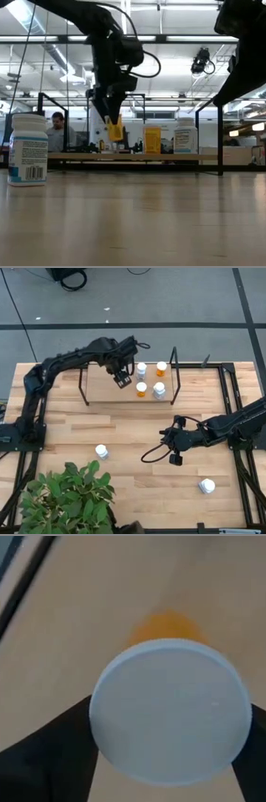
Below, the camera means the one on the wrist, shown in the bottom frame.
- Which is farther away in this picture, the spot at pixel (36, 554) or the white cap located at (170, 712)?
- The spot at pixel (36, 554)
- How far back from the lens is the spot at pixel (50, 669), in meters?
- 0.192 m
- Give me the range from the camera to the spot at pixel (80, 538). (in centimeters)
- 17.4 cm
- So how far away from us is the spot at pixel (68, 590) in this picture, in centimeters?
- 18.1 cm
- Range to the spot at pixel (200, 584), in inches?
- 6.6 in
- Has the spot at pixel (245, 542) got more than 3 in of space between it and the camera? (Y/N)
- Y
